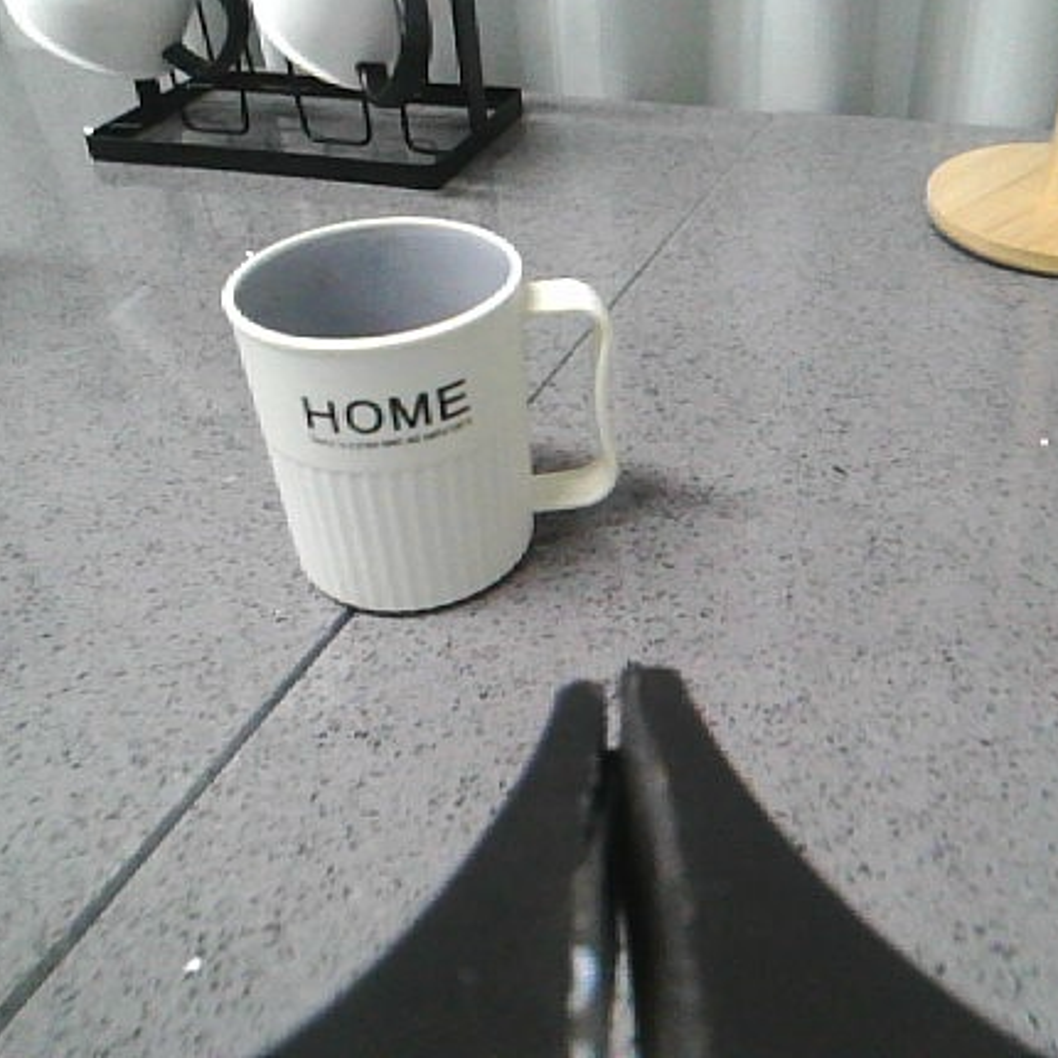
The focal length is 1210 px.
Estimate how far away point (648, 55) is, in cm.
76.0
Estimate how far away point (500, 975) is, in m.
0.068
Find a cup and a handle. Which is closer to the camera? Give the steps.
Cup: pixel (453, 493), depth ~ 34.2 cm
Handle: pixel (584, 485), depth ~ 39.1 cm
Compare the depths: 34.2 < 39.1
Answer: cup
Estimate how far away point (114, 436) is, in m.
0.453
